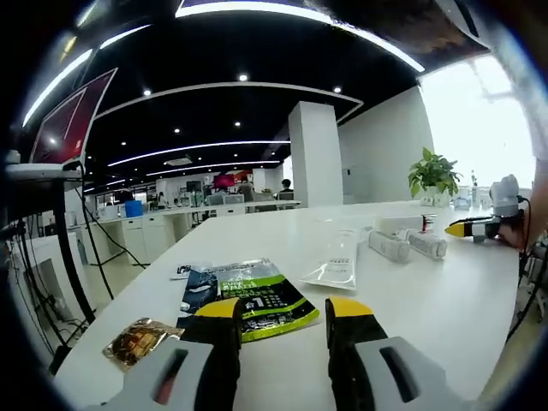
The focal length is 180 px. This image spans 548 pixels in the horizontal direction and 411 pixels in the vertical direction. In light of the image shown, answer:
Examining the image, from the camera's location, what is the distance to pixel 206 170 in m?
4.882

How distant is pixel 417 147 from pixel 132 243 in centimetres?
416.8

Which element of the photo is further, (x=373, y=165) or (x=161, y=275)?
(x=373, y=165)

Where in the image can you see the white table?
(444, 317)

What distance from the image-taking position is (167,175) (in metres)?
4.669

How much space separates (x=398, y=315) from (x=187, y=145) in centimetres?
519.9

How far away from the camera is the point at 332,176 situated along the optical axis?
2829 millimetres

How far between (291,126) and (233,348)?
11.427 feet

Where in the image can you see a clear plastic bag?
[336,264]

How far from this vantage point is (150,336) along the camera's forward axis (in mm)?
90

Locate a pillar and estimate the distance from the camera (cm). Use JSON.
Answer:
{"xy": [315, 154], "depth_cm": 273.0}

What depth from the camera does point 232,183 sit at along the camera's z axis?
4.615 meters

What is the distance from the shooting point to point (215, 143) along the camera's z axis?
4230 mm

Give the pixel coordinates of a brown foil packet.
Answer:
(137, 339)

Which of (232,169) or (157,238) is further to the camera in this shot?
(232,169)

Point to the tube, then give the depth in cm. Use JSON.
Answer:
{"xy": [398, 224], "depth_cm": 34.1}

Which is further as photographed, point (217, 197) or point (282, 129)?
point (282, 129)

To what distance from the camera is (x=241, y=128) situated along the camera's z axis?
3859 millimetres

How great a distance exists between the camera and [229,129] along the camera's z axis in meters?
3.854

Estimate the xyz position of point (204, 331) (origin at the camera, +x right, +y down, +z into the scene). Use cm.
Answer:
(-3.7, 5.4, 6.7)

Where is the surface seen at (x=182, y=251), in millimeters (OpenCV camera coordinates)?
(-214, 76, 343)

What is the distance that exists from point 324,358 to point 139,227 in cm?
268.7
